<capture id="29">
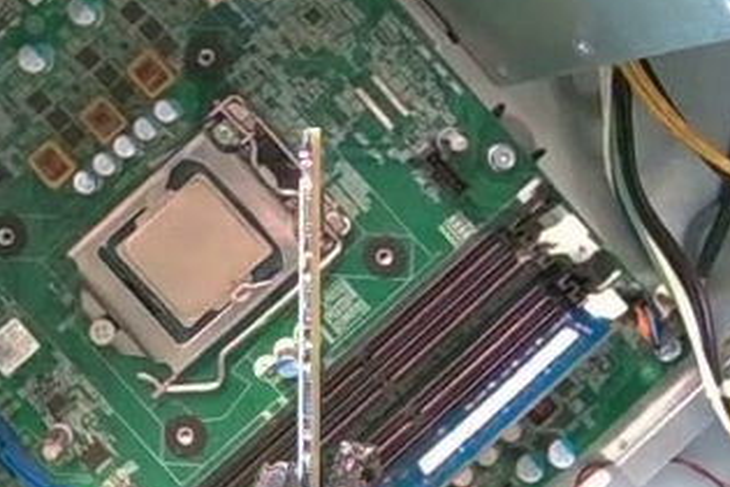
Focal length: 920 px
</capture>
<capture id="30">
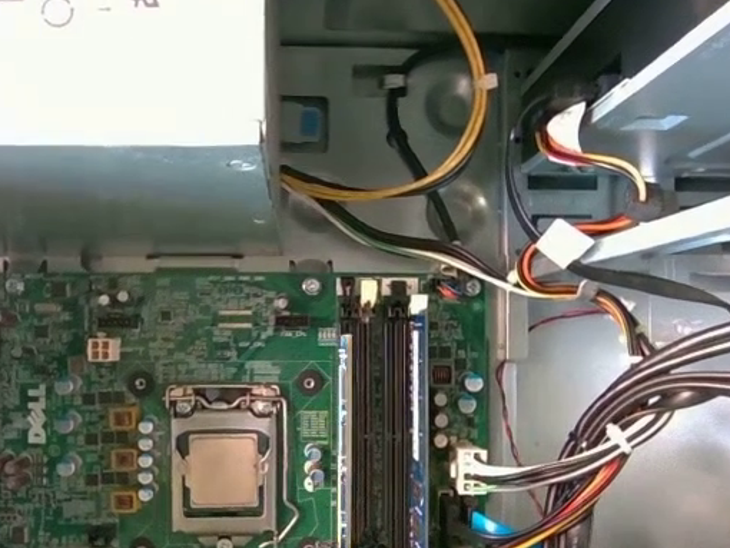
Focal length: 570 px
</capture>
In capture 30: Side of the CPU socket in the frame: left.
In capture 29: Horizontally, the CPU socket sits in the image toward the left.
